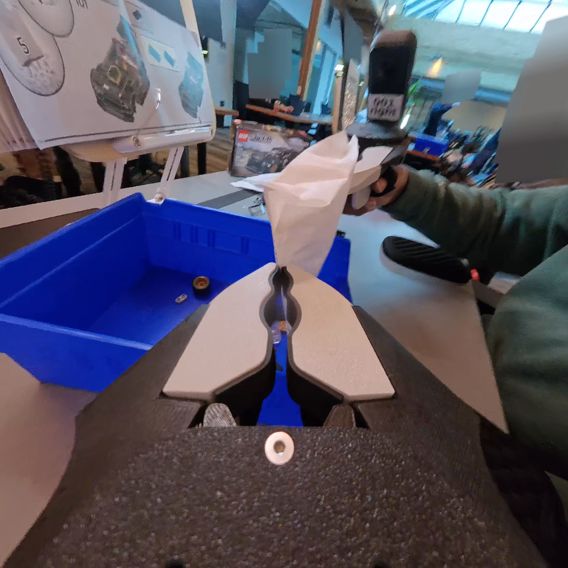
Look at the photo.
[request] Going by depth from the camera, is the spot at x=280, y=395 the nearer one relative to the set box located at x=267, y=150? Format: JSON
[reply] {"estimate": true}
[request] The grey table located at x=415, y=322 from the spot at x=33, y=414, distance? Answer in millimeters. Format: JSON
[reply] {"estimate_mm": 438}
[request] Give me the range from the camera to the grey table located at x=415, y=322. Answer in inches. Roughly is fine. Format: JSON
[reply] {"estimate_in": 14}
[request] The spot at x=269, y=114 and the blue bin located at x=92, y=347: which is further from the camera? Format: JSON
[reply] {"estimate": "spot at x=269, y=114"}
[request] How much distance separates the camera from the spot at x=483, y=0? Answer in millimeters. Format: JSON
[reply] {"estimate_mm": 4300}
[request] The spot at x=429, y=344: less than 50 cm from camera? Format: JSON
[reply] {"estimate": true}
